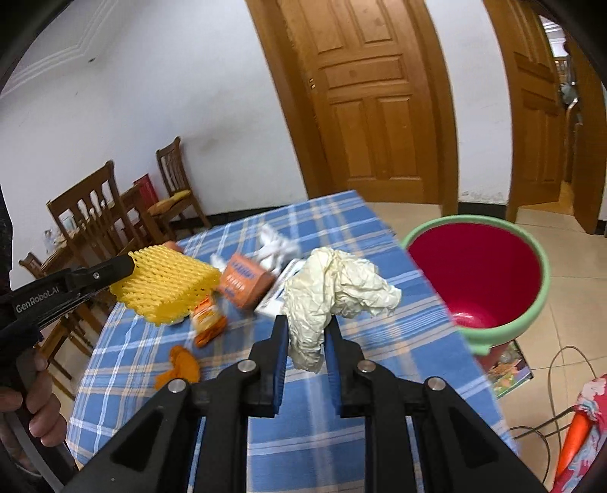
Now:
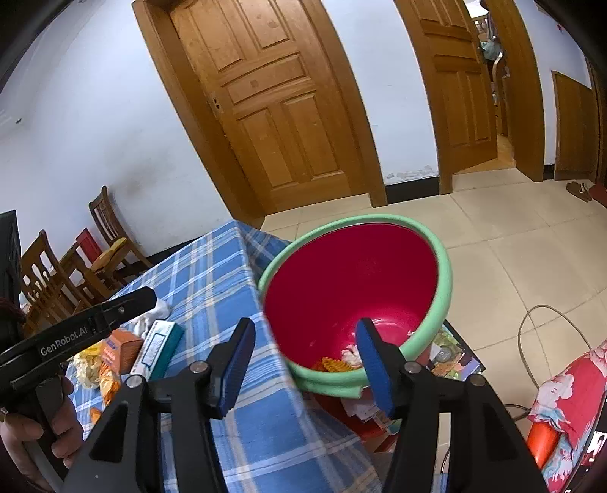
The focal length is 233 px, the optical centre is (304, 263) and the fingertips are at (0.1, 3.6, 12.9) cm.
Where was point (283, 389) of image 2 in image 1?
[456, 332]
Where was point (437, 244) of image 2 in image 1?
[544, 257]
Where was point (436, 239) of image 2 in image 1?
[544, 253]
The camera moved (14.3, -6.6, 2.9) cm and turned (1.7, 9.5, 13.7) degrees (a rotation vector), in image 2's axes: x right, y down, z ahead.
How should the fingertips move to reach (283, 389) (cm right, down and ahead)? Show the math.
Match in image 1: (456, 332)
Lens distortion: too large to triangulate
Depth: about 17.5 cm
Right of the camera: about -1.7 cm
Down from the camera: about 10.6 cm
From the fingertips = (right, down, depth) - fingertips = (-1.7, 10.6, 17.5) - (0.1, 3.6, 12.9) = (-1.8, 7.0, 4.6) cm
Between the fingers? no
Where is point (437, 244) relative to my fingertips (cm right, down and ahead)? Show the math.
Match in image 1: (544, 257)
Lens distortion: too large to triangulate
Depth: about 22.5 cm
Right of the camera: about 14.6 cm
Down from the camera: about -2.2 cm
From the fingertips = (right, down, depth) - fingertips = (14.6, -2.2, 22.5) - (0.1, 3.6, 12.9) = (14.5, -5.8, 9.6) cm
Between the fingers? no
